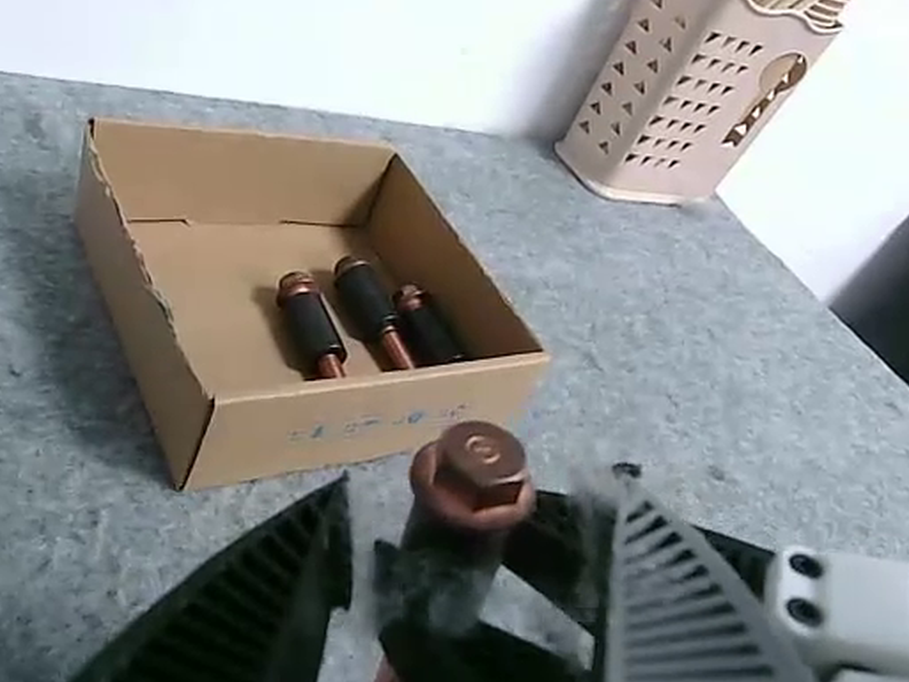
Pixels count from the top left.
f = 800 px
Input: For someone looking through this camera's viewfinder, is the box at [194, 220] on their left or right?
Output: left
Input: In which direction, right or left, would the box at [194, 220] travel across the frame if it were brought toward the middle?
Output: right
